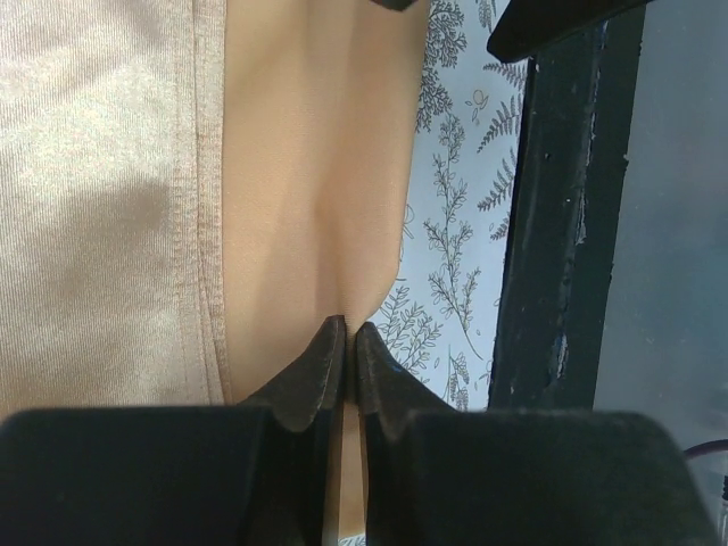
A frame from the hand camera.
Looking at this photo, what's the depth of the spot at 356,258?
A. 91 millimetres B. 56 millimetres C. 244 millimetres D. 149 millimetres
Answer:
D. 149 millimetres
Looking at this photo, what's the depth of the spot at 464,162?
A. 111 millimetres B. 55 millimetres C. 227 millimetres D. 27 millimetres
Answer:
C. 227 millimetres
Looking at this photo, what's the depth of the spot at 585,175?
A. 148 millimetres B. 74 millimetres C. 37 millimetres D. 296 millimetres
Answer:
D. 296 millimetres
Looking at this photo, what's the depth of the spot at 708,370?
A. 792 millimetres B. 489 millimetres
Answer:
B. 489 millimetres
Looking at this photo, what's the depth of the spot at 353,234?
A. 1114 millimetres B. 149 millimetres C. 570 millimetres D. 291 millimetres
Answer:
B. 149 millimetres
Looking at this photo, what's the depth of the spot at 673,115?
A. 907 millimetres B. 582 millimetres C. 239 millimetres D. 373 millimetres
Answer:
D. 373 millimetres
